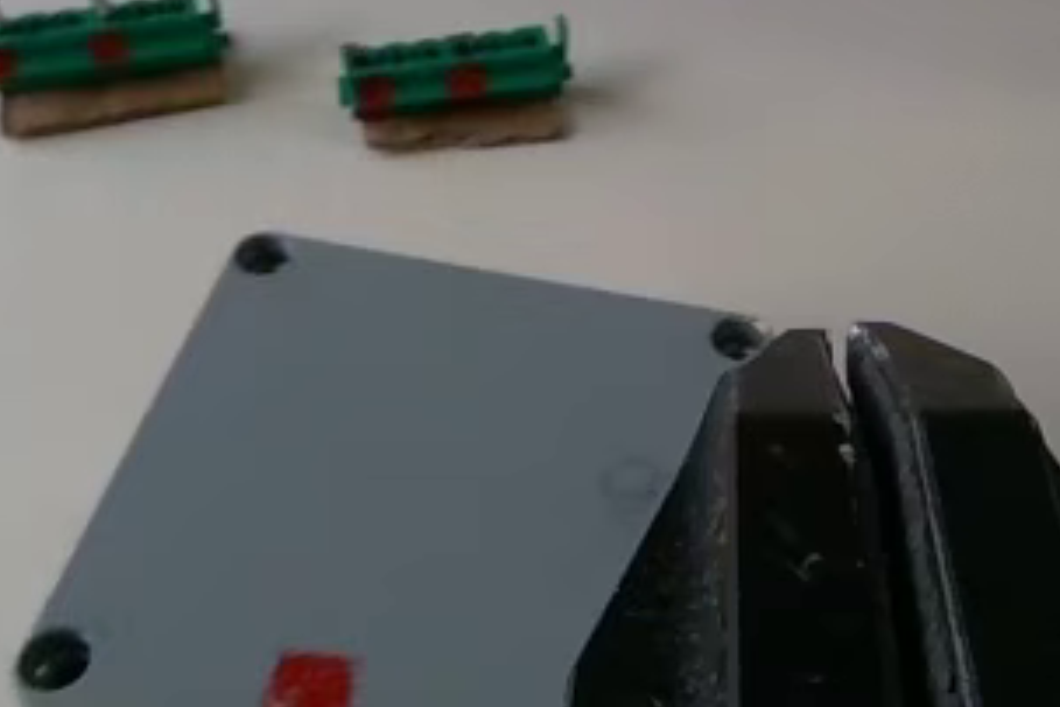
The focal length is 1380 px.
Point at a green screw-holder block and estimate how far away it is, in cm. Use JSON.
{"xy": [411, 78], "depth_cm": 28.0}
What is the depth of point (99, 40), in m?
0.280
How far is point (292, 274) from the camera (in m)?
0.185
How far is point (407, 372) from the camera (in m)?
0.171
